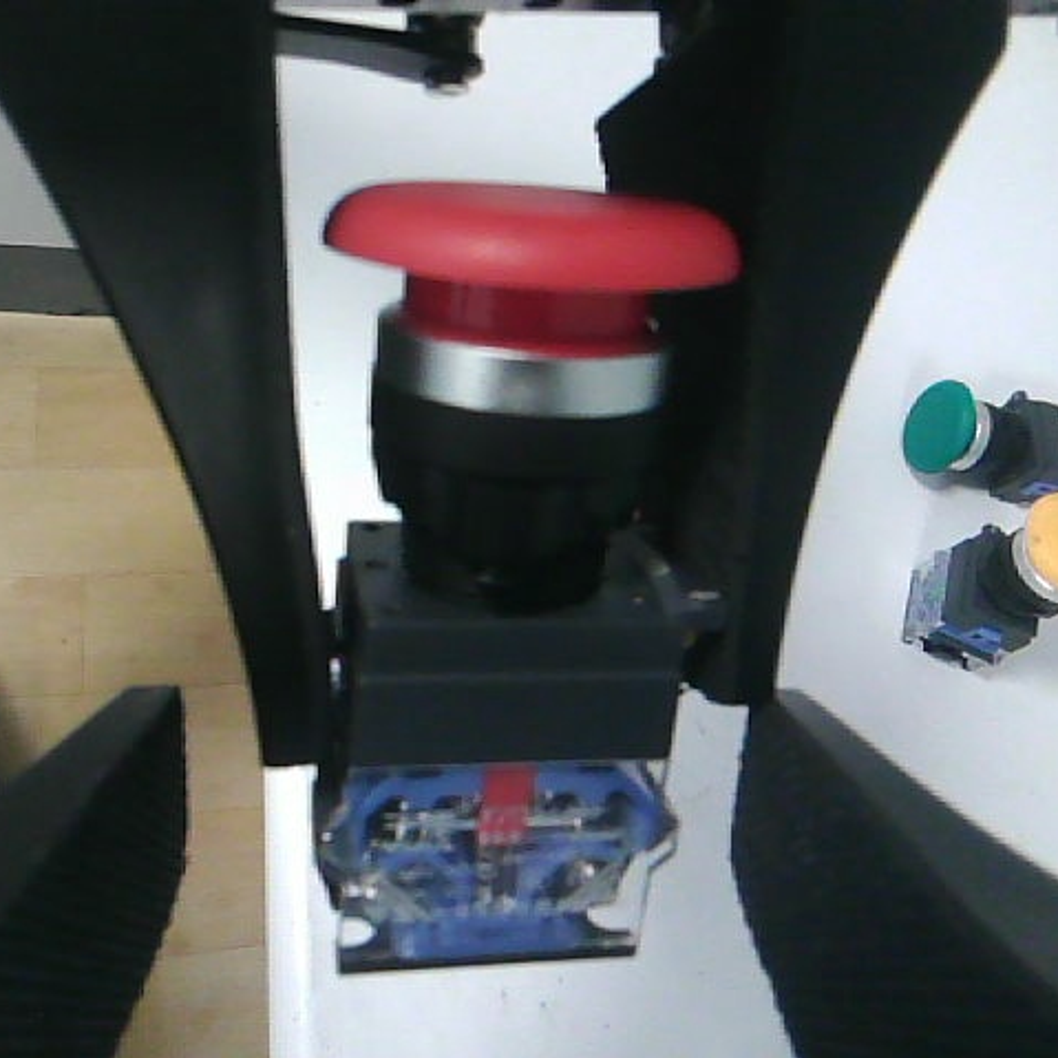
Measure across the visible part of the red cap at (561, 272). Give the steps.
Real size ≈ 3.2 cm
Edges: (335, 247), (697, 287)
Size in the image = √((697 − 335)² + (287 − 247)²) = 364 px
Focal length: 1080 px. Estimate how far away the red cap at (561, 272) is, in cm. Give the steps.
Depth = focal length × real size ÷ size in the image = 1080 × 3.2 ÷ 364 = 9.5 cm
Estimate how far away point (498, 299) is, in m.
0.093
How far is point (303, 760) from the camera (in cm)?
11.2
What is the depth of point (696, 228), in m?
0.094
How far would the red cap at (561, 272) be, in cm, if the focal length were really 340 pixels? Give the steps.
Depth = focal length × real size ÷ size in the image = 340 × 3.2 ÷ 364 = 3.0 cm
